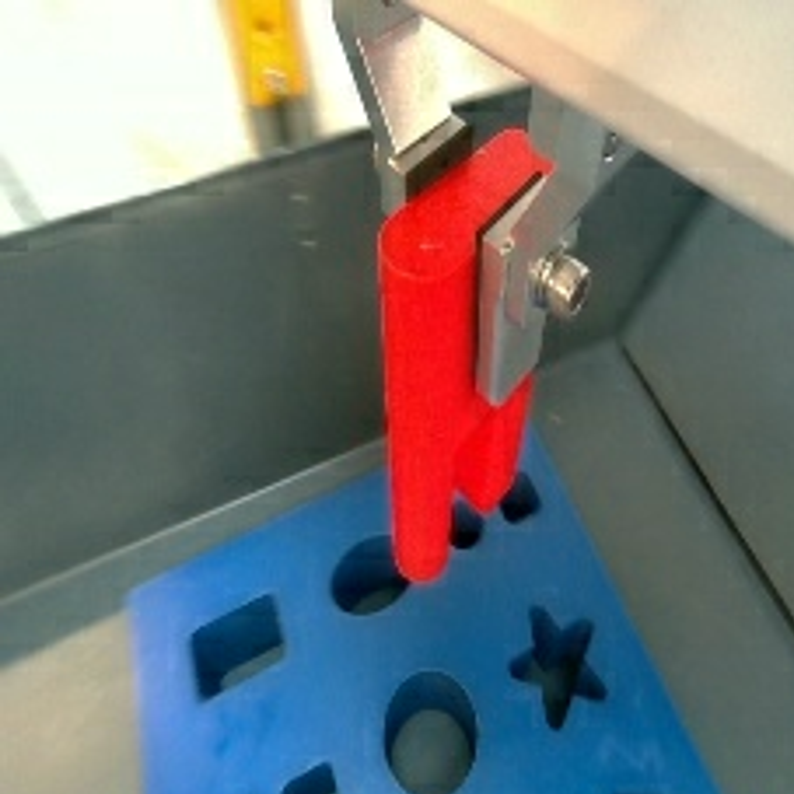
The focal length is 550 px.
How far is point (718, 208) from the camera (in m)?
0.366
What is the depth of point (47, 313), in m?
0.257
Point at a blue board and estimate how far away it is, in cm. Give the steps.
Location: (278, 690)
Edges: (142, 707), (647, 666)
Apparent size = √((647 − 142)² + (707 − 666)²) = 507 px
Real size ≈ 23.6 cm
Depth = focal length × real size ÷ apparent size = 550 × 23.6 ÷ 507 = 25.6 cm
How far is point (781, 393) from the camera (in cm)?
32.9
